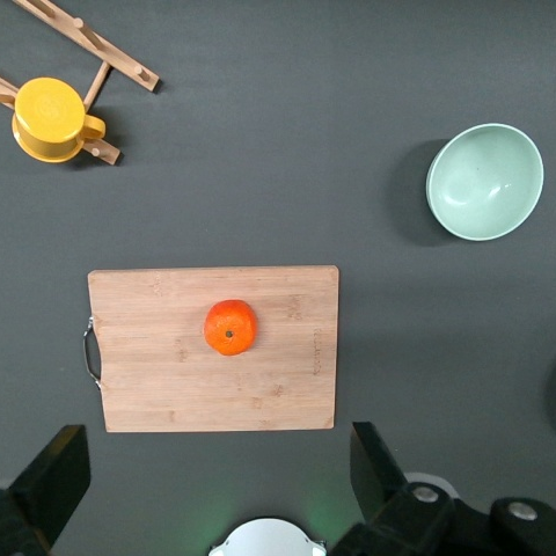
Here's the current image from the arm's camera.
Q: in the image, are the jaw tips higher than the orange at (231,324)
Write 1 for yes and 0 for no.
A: 0
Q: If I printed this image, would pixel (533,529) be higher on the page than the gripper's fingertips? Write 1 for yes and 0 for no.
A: 0
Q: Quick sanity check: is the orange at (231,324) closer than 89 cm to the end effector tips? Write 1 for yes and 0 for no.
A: 1
